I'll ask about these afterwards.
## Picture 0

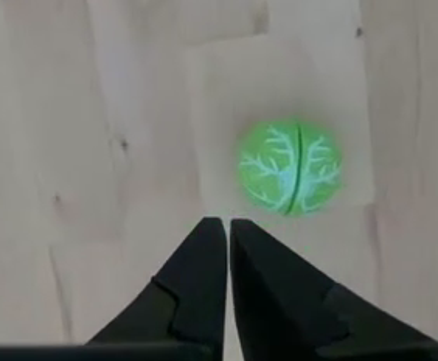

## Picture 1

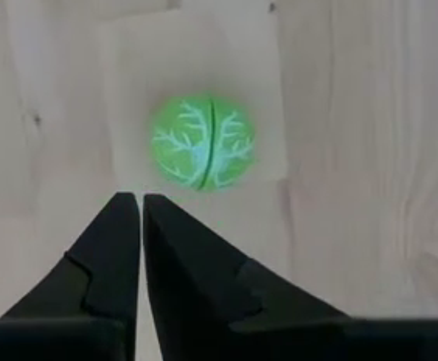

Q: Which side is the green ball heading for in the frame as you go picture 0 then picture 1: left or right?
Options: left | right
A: left
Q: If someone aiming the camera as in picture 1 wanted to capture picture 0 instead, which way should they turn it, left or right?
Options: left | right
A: left
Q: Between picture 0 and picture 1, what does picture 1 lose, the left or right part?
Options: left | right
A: left
